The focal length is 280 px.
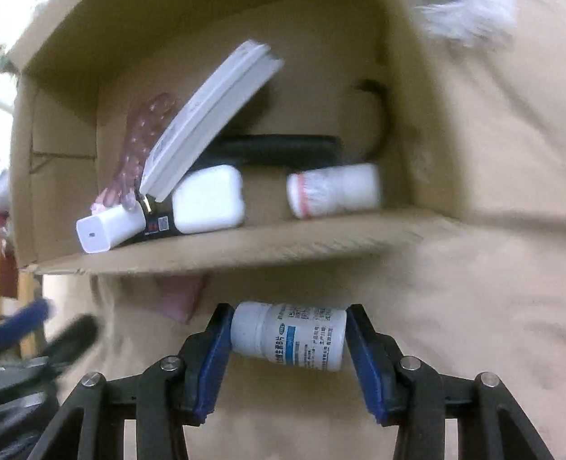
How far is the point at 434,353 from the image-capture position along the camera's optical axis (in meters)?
0.122

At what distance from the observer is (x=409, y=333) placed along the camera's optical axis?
13.0 cm

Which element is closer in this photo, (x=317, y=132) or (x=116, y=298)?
(x=317, y=132)

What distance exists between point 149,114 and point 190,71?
4.7 centimetres

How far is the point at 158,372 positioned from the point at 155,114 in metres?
0.191

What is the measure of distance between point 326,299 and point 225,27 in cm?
20.9

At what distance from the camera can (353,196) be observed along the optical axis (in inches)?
5.36

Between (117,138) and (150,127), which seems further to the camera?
(117,138)

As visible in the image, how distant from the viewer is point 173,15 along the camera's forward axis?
0.145m

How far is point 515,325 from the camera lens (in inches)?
4.20

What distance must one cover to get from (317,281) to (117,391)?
0.386ft

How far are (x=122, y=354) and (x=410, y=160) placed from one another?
260 millimetres

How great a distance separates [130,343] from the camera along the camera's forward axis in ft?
0.636

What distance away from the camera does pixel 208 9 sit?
5.87 inches

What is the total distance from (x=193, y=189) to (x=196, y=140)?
32mm

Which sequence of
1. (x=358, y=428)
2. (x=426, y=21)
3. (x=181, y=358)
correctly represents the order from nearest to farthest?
(x=181, y=358), (x=358, y=428), (x=426, y=21)

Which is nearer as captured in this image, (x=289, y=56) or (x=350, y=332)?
(x=350, y=332)

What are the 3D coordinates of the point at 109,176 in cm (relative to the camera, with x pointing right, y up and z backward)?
(-16.5, 5.3, -22.5)

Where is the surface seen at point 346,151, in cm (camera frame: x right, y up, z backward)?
(3.7, 4.6, -15.7)

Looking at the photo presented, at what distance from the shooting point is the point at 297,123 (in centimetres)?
16.5

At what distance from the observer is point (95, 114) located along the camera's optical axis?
0.225 m

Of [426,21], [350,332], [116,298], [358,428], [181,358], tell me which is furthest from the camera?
[116,298]

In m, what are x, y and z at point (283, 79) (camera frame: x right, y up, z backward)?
(0.000, 0.099, -0.164)
